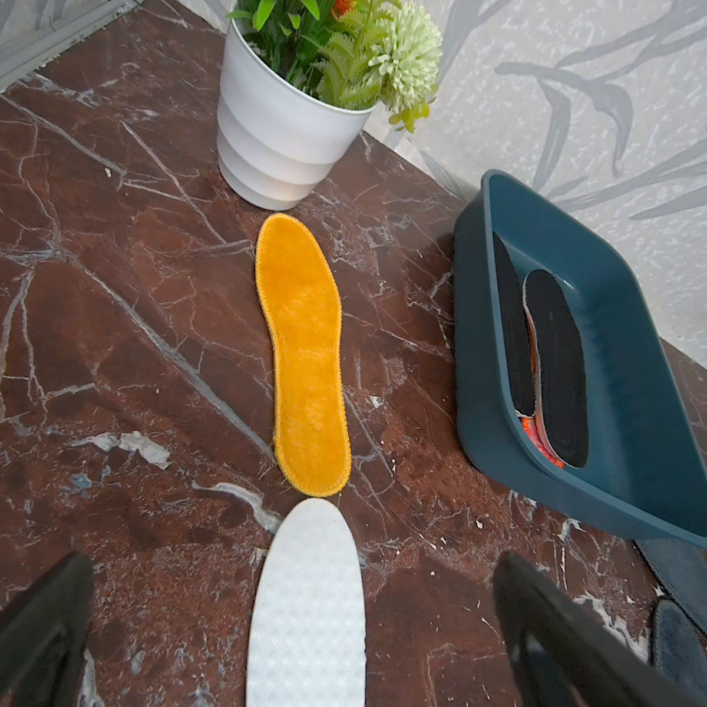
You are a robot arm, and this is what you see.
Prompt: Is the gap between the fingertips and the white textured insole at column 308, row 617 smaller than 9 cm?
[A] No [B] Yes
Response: [A] No

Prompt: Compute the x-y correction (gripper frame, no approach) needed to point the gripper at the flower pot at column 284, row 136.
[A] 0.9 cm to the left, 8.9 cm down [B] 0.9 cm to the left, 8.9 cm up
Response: [B] 0.9 cm to the left, 8.9 cm up

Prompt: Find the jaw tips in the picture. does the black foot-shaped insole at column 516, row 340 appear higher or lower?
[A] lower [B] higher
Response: [B] higher

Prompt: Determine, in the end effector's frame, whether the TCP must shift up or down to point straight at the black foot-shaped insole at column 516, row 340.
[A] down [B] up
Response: [A] down

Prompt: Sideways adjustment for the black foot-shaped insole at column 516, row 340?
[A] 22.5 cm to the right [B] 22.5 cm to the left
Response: [A] 22.5 cm to the right

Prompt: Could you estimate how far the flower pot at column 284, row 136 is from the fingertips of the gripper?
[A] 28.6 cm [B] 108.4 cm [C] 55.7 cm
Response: [A] 28.6 cm

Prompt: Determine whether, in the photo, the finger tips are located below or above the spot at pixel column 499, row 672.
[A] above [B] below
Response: [A] above

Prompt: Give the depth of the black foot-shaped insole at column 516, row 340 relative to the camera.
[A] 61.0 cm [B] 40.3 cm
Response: [B] 40.3 cm

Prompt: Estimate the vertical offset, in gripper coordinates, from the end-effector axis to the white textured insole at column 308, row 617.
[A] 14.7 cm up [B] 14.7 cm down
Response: [B] 14.7 cm down

